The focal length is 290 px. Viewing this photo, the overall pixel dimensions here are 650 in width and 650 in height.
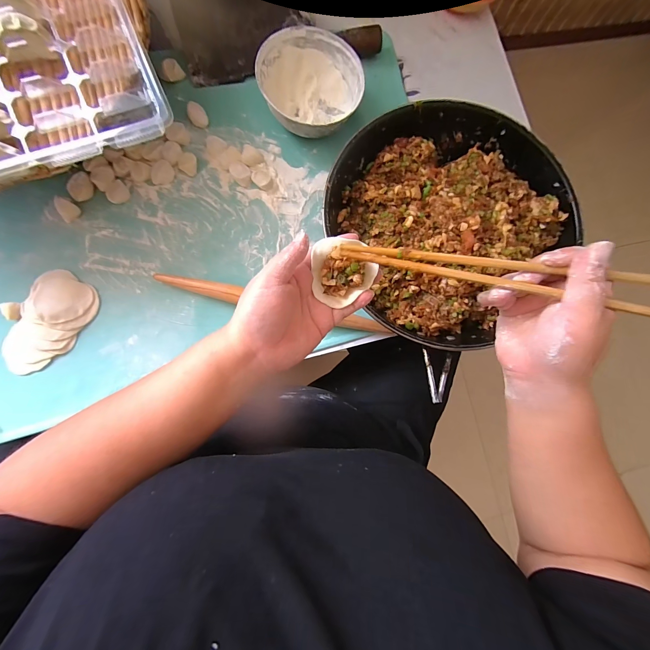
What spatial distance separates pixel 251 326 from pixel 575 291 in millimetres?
234

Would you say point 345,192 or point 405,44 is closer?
point 345,192

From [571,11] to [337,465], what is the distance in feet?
6.491

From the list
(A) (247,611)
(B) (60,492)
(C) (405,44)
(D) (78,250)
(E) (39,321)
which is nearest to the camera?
(A) (247,611)

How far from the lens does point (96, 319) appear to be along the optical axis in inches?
15.02

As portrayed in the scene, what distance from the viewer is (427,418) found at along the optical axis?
0.451 m

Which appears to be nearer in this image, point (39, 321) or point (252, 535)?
point (252, 535)

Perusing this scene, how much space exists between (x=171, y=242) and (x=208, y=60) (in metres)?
0.285

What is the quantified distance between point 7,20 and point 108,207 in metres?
0.178

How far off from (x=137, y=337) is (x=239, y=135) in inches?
12.82

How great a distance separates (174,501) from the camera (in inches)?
6.82

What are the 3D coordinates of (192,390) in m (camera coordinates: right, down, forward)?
(-0.099, 0.049, 0.216)

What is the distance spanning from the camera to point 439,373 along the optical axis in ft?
1.085

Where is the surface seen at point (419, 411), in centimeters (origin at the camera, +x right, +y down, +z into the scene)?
(14.4, 13.2, 44.0)

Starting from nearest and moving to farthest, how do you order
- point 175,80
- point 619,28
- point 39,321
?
point 39,321, point 175,80, point 619,28

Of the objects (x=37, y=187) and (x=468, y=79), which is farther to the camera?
(x=468, y=79)

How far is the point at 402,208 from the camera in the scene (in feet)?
1.223

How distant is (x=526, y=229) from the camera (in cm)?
36.8

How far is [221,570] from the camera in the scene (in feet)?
0.465

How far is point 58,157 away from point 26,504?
29.7 centimetres

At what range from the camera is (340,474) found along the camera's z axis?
0.683 feet

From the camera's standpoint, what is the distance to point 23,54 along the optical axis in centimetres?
27.4

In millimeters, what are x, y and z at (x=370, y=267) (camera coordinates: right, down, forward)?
(41, -52, 262)
